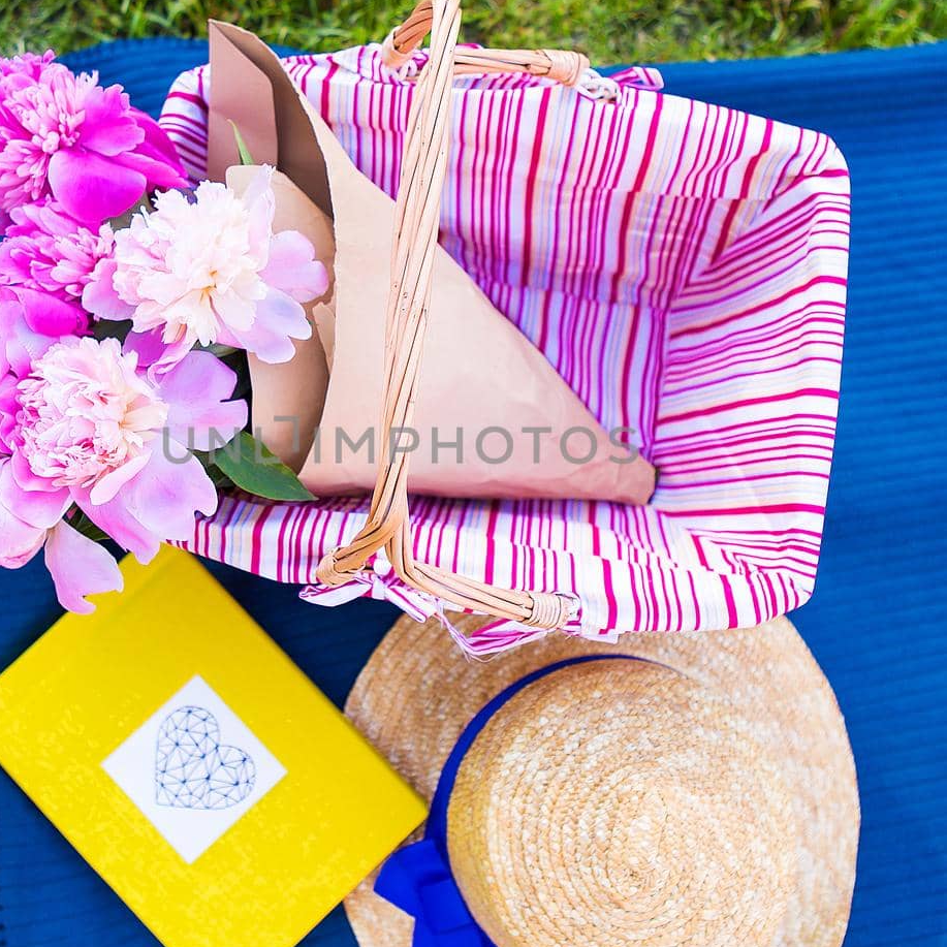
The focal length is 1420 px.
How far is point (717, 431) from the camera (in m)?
0.832
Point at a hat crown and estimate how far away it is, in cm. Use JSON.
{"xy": [624, 835], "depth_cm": 73.4}
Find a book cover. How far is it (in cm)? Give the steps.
Position in the image: (195, 770)
Endpoints: (54, 626), (332, 907)
Span in the image = √((332 − 54)² + (907 − 626)²) = 395 px
Physical span ≈ 24.6 cm
Distance from the camera = focal length × physical span ÷ span in the image = 1420 × 24.6 ÷ 395 = 88.4 cm
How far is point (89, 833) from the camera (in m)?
0.881
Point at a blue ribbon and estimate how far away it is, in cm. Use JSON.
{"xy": [434, 869], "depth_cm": 86.4}
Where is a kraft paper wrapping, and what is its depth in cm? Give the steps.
Position in the image: (344, 353)
Endpoints: (209, 29), (526, 495)
Span in the image = √((526 − 209)² + (495 − 29)²) = 564 px
Physical span ≈ 30.9 cm
Distance from the camera = focal length × physical span ÷ span in the image = 1420 × 30.9 ÷ 564 = 77.8 cm
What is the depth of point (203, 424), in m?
0.636
